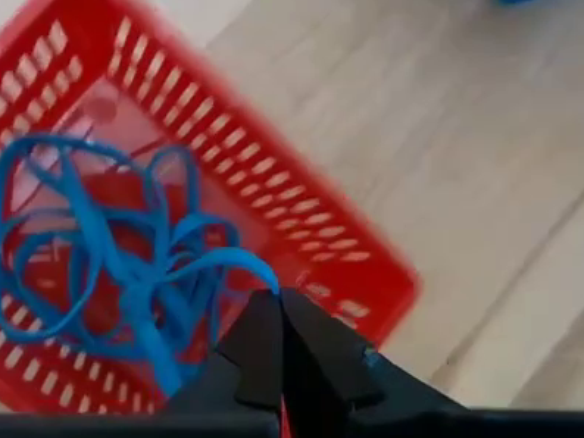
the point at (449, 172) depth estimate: 9.7 inches
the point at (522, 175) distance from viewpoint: 10.3 inches
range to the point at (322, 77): 8.6 inches
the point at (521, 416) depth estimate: 1.5 inches
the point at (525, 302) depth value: 10.5 inches
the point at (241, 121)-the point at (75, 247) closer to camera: the point at (241, 121)
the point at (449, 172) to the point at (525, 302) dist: 3.3 inches
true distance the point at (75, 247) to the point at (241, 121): 3.3 inches
